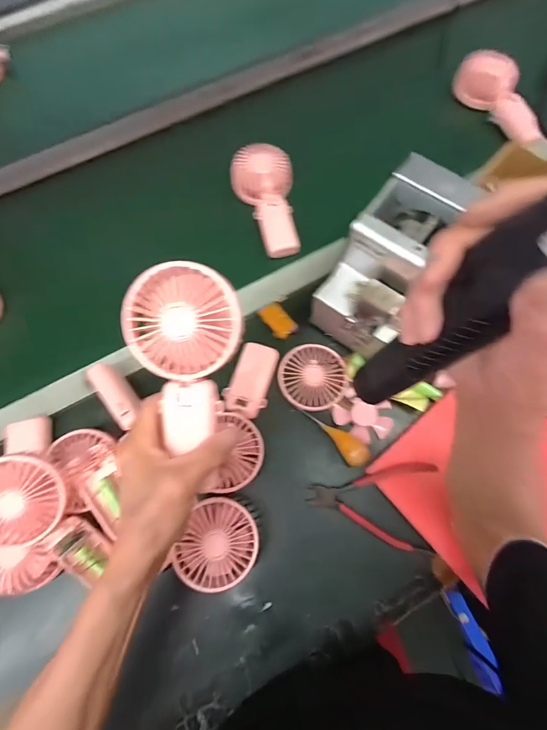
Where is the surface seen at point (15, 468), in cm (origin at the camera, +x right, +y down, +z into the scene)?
(-25.1, 10.1, 34.2)

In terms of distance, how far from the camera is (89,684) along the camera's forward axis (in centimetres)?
25.7

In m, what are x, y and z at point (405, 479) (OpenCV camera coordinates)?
(0.154, 0.134, 0.411)

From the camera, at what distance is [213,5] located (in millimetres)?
910

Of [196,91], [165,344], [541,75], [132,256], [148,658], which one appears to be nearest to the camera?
[165,344]

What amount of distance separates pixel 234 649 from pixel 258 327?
0.368 m

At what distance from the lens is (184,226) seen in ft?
2.602

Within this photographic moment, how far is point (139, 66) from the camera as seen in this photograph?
948 mm

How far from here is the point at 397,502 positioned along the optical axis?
0.415 m

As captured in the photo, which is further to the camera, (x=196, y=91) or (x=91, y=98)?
(x=91, y=98)

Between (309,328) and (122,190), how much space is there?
510mm

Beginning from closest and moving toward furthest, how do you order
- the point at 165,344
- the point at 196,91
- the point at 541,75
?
the point at 165,344 → the point at 196,91 → the point at 541,75

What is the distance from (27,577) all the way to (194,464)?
0.257 meters

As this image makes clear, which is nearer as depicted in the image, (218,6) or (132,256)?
(132,256)

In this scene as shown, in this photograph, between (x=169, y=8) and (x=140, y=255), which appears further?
(x=169, y=8)

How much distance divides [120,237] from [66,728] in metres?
0.737

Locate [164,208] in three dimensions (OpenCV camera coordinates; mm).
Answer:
(-237, -339, 762)

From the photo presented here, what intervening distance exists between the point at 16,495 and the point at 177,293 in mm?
260

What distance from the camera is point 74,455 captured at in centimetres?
38.1

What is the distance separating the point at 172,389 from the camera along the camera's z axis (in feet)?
0.945

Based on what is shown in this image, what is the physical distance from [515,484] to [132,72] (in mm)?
1248

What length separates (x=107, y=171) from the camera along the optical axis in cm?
67.7

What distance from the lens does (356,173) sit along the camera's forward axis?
2.108ft
